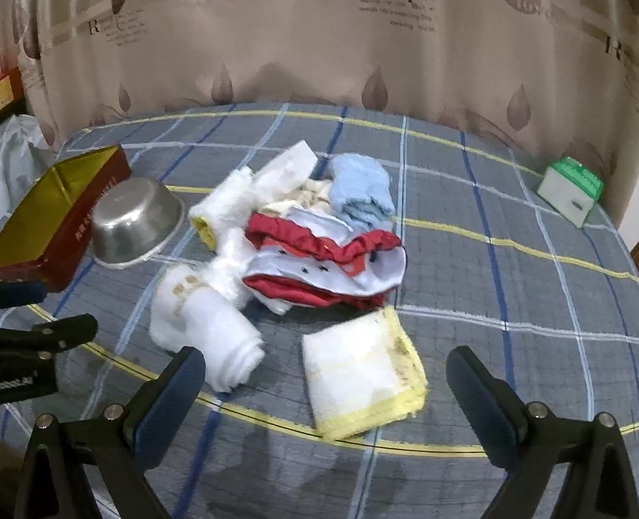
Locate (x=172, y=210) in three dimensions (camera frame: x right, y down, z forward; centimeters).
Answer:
(-15.9, -5.4, 28.4)

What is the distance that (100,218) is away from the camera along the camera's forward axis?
23.6 cm

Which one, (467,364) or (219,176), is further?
(219,176)

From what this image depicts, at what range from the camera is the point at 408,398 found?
0.482 ft

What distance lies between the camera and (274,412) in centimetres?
16.8

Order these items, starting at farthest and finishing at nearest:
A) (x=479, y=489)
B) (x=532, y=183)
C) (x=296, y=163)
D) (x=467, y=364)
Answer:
1. (x=532, y=183)
2. (x=296, y=163)
3. (x=479, y=489)
4. (x=467, y=364)

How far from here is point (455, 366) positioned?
0.310 ft

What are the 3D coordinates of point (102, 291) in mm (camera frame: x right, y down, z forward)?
(-212, 29, 224)

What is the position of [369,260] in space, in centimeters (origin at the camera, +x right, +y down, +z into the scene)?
(3.6, 0.1, 20.6)

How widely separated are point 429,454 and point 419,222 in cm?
22.4

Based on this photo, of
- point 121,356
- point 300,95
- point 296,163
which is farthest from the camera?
point 300,95

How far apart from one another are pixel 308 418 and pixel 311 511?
0.064 m

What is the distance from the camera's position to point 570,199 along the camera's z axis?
30.8cm

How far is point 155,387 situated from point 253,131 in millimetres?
431

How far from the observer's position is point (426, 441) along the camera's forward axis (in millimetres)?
153

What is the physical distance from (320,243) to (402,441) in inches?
5.87

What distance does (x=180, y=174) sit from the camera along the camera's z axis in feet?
1.149

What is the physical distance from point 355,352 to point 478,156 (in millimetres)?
399

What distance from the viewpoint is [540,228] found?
0.303m

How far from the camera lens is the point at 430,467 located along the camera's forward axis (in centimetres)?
14.1

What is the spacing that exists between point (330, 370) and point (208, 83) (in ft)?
1.811

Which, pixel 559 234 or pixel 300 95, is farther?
pixel 300 95

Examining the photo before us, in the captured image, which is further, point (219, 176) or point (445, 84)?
point (445, 84)
